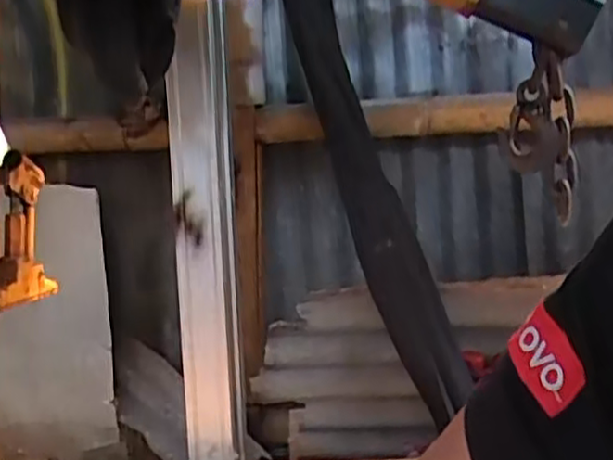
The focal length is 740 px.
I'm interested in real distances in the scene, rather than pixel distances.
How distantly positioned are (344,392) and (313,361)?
10.9 centimetres

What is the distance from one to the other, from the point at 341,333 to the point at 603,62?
708 millimetres

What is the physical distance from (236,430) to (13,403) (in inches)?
23.66

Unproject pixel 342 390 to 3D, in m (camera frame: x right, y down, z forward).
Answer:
(0.073, 0.326, 1.492)

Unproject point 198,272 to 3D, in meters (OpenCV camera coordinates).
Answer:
(-0.176, 0.069, 1.205)

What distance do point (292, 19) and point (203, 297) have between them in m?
0.647

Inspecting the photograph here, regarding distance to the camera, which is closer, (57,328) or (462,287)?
(462,287)

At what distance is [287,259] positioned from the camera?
162.1cm

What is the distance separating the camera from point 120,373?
1621 millimetres

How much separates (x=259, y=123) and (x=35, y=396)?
31.06 inches

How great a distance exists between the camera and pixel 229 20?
124.0 cm

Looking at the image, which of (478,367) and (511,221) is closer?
(478,367)

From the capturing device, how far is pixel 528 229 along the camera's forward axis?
1.501 m

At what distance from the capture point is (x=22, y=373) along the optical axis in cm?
160.9

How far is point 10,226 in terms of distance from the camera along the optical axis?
0.884 metres

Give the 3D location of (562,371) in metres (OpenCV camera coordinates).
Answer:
(0.098, 0.054, 0.282)

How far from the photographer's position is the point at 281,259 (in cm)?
161.3

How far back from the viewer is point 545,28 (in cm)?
77.8

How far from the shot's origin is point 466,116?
4.452ft

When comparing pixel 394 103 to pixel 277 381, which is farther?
pixel 277 381

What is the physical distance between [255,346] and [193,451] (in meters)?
0.312
